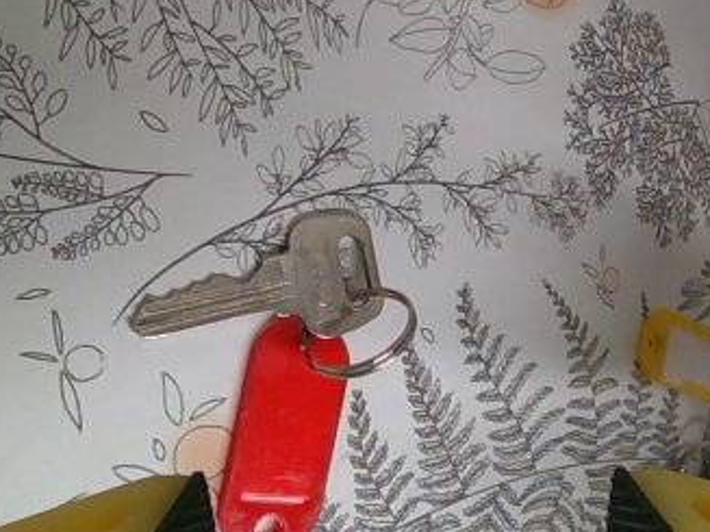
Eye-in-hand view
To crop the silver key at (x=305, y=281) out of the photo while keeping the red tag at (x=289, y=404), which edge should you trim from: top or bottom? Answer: top
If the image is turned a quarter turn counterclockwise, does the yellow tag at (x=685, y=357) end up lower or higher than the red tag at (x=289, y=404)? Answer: higher
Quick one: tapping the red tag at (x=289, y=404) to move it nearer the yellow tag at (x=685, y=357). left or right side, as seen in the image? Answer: left
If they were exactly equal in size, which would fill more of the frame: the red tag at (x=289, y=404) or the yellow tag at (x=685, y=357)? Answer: the red tag
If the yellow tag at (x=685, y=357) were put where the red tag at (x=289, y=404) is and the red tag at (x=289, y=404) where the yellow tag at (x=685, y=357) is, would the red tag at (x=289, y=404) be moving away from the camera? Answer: yes
